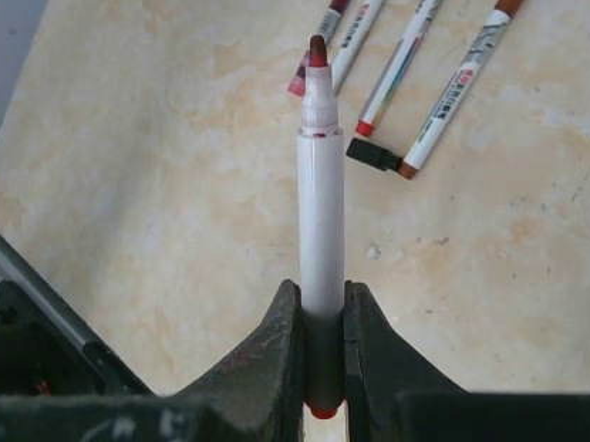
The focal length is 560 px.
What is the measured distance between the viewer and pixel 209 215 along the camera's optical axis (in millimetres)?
405

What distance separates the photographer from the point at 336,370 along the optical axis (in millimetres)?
125

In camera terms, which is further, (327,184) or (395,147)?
(395,147)

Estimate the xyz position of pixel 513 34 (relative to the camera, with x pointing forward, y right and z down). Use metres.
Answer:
(0.281, 0.115, -0.098)

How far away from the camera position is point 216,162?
40.9 centimetres

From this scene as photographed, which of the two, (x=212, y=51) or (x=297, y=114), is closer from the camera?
(x=297, y=114)

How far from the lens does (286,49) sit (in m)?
0.385

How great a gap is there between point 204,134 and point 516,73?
23.4 centimetres

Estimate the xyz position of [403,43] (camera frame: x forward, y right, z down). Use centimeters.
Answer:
(31.3, 6.2, -10.2)

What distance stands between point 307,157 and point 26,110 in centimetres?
59.5

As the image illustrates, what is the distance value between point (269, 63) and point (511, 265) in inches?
8.79

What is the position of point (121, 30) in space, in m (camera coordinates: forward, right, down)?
(0.524, -0.158, -0.175)

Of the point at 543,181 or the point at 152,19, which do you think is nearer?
the point at 543,181

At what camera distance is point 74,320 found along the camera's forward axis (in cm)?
48.9

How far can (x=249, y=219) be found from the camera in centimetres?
37.9

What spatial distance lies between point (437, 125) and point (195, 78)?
0.734 feet

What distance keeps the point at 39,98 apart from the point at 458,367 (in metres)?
0.520

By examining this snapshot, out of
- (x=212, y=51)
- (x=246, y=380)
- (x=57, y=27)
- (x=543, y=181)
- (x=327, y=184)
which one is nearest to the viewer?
(x=246, y=380)

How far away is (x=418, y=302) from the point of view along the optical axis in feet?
0.952

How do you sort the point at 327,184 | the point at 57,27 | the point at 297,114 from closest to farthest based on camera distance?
the point at 327,184, the point at 297,114, the point at 57,27

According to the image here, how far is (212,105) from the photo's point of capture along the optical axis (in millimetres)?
424

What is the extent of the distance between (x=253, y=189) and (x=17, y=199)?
1.080 ft

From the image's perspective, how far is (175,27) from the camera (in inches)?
18.59
